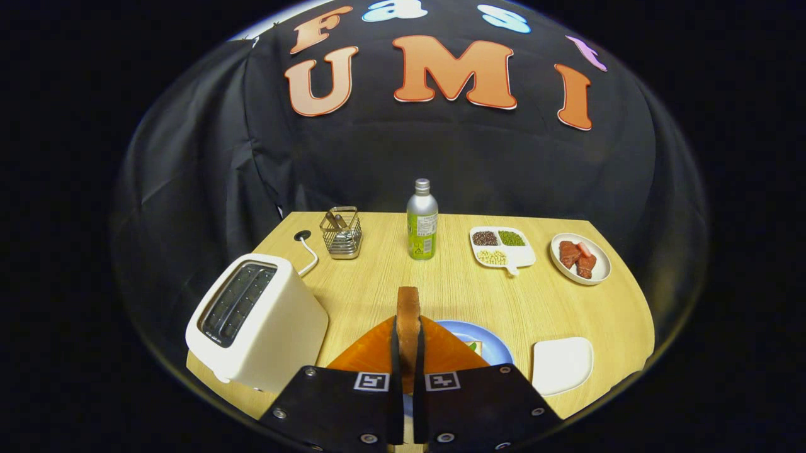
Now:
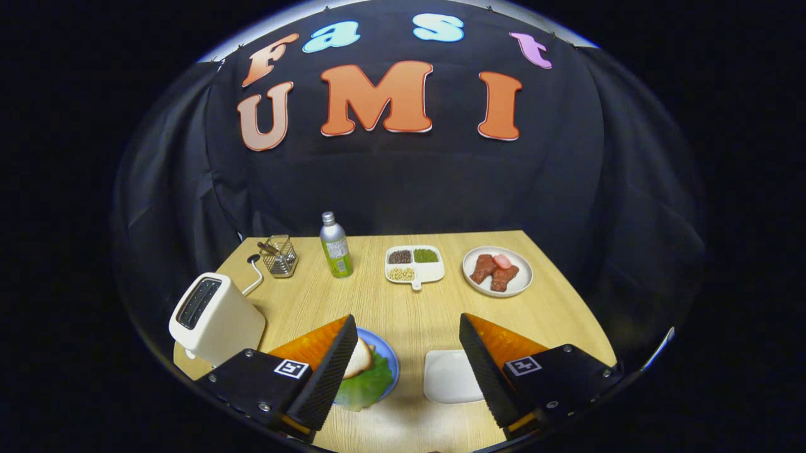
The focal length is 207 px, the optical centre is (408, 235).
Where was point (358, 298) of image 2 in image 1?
[448, 284]
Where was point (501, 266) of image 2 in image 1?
[585, 254]
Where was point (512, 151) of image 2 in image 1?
[585, 140]
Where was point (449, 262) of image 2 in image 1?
[534, 246]
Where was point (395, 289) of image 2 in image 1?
[487, 273]
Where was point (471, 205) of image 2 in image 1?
[546, 190]
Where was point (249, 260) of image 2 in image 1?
[297, 238]
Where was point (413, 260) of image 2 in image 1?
[500, 243]
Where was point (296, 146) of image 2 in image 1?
[360, 113]
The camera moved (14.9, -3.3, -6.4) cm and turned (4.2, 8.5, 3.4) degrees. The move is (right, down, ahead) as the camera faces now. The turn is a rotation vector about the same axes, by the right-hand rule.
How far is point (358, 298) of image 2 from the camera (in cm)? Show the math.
Same point in image 1: (448, 284)
Lens distortion: too large to triangulate
Depth by eye ≈ 46.2 cm
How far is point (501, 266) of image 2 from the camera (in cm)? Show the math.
Same point in image 1: (585, 254)
Lens distortion: too large to triangulate
Depth by eye ≈ 51.3 cm
